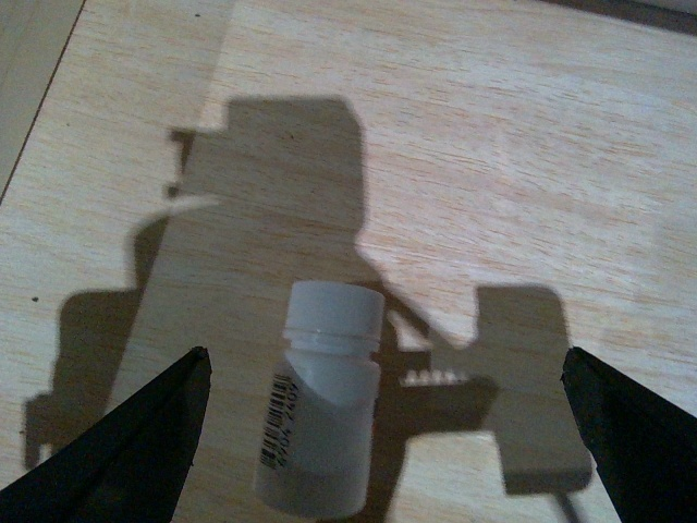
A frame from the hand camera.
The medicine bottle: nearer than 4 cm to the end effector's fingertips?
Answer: yes
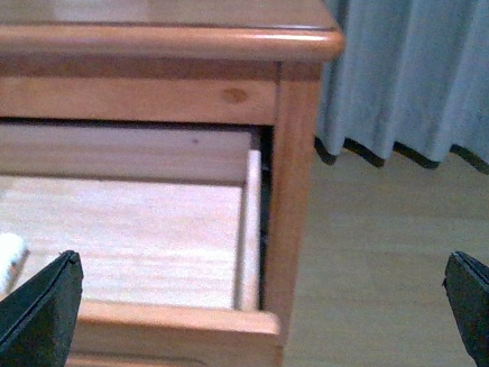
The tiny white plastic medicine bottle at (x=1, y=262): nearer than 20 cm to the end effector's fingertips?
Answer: no
